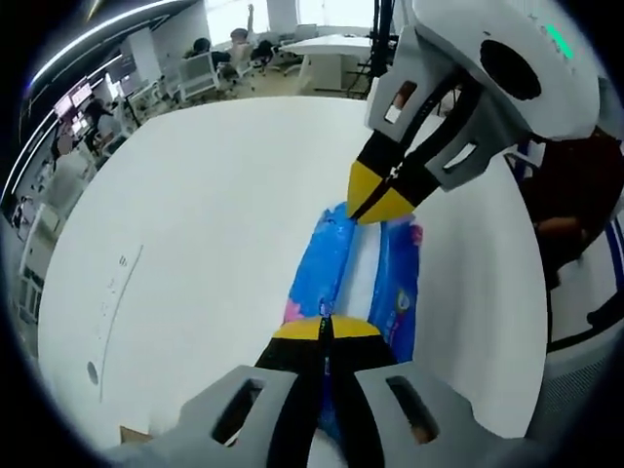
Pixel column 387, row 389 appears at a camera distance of 4.5 centimetres.
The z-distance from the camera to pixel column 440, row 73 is 6.5 centimetres.
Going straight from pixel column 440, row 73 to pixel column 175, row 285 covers 28.2 centimetres.
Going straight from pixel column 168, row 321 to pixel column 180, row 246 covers 9.3 centimetres.
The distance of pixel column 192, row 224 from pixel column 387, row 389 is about 26.1 centimetres.
